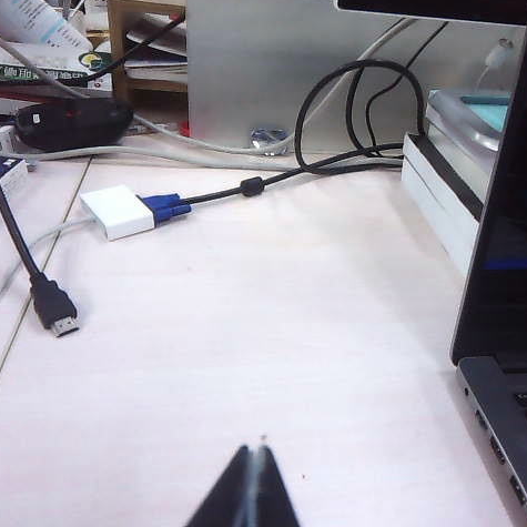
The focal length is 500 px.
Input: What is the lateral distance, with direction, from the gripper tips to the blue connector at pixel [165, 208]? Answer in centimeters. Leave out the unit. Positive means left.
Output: +10.8
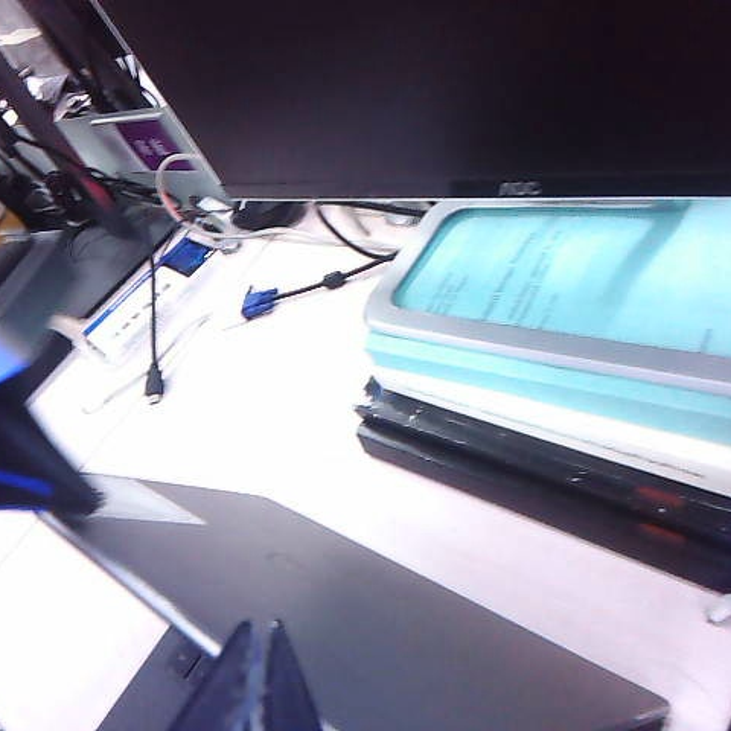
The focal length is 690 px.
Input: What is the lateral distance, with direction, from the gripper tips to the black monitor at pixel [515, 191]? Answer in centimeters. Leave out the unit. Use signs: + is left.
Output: -10.2
